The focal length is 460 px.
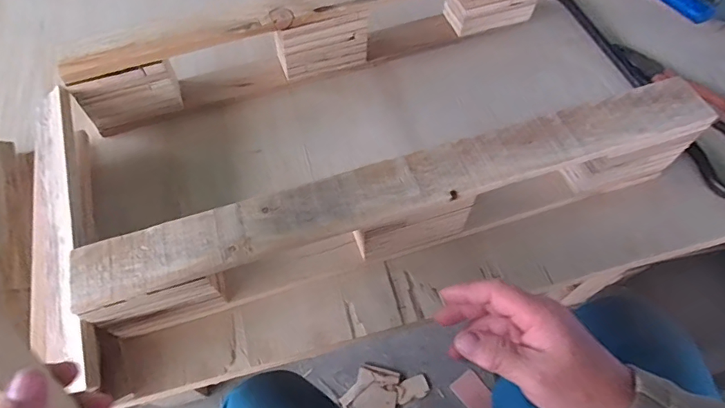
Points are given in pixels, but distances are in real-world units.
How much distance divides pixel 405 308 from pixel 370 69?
356mm

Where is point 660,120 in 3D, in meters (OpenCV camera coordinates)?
(0.304, -0.087, 0.499)

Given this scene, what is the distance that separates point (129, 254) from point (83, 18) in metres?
0.554

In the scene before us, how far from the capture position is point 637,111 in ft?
1.666

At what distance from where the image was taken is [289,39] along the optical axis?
0.585 metres

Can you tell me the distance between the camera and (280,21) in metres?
0.561

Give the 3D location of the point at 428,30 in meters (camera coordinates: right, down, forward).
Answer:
(0.101, -0.274, 0.721)

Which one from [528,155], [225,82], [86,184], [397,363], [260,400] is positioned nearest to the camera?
[528,155]

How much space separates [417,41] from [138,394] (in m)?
0.599

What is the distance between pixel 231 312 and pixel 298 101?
1.010ft

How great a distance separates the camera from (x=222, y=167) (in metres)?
0.591

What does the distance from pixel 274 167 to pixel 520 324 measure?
0.351 m

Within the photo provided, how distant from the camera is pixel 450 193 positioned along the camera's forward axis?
45.5 cm

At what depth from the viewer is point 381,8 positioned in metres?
0.611

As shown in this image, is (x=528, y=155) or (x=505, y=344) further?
(x=528, y=155)

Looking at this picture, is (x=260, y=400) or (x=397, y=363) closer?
(x=260, y=400)

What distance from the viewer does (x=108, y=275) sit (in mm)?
398

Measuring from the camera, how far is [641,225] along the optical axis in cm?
56.8

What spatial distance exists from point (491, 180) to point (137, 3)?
685mm

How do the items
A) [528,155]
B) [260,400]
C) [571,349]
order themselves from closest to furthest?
[571,349], [528,155], [260,400]

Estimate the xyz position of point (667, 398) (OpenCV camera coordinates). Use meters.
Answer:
(0.209, 0.134, 0.346)

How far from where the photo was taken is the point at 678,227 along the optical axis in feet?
1.879

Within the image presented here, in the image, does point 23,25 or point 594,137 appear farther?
point 23,25
